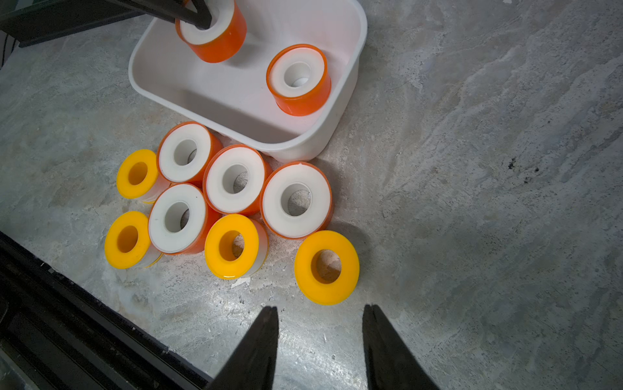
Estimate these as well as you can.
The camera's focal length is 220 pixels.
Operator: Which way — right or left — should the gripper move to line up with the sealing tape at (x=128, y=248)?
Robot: Left.
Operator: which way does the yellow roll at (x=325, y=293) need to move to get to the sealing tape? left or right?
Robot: Left.
